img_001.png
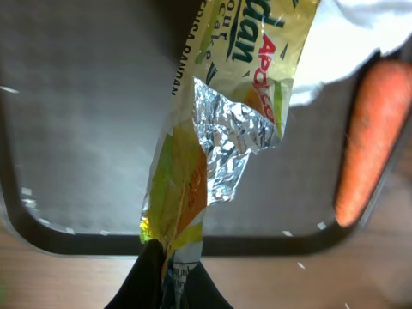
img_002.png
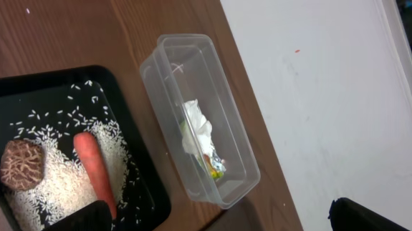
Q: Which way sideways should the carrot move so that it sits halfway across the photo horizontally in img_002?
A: Right.
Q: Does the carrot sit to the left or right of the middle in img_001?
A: Right.
